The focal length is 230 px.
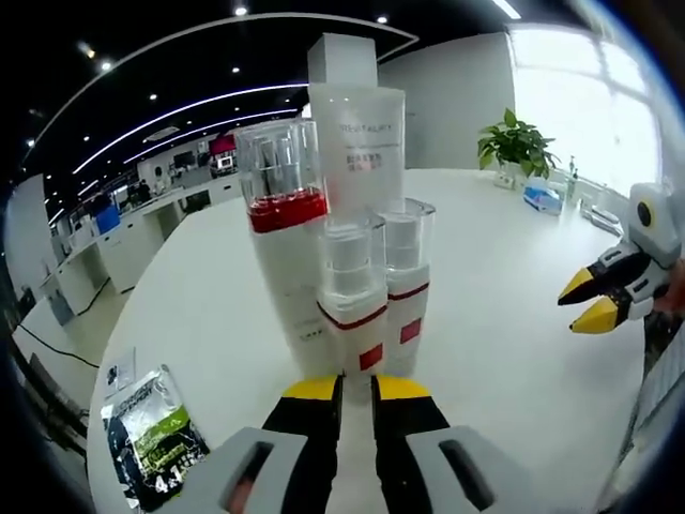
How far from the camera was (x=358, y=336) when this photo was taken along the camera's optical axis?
9.9 centimetres

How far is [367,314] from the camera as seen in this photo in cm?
9.6

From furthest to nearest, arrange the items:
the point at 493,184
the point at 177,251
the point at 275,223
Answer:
the point at 493,184 > the point at 177,251 > the point at 275,223

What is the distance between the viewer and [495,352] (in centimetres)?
15.1

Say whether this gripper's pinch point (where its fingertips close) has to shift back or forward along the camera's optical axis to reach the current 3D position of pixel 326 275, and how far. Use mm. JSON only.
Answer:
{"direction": "back", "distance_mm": 30}

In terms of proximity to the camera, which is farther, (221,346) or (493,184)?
(493,184)

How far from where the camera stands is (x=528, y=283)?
8.76 inches

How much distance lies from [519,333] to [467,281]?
92mm

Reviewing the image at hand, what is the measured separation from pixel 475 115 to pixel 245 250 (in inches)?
101.14

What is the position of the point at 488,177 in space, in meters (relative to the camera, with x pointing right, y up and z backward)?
(0.729, 0.502, -0.982)

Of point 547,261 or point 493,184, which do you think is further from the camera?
point 493,184

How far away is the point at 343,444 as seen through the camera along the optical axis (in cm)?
10.8

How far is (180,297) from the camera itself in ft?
0.806

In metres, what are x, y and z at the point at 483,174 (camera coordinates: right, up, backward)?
(0.760, 0.564, -1.074)

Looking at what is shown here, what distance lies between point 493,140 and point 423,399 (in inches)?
43.65

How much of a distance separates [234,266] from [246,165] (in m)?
0.253

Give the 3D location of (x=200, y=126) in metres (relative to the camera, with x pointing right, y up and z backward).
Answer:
(-3.415, 3.226, -3.435)

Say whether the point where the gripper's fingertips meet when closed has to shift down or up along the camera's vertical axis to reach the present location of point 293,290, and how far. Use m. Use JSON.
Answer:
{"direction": "up", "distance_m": 0.040}

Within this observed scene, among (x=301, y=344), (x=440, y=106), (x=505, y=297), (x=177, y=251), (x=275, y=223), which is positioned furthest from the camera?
(x=440, y=106)

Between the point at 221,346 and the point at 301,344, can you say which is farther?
the point at 221,346

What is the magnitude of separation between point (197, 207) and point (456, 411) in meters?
3.146

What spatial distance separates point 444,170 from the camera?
1.054m

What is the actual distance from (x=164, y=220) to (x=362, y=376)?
2.856 metres

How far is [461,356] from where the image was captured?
0.155 metres

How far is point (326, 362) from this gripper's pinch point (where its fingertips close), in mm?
22

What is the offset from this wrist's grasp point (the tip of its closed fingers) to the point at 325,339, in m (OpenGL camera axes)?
(-0.014, 0.009, -0.006)

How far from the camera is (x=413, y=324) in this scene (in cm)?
12.2
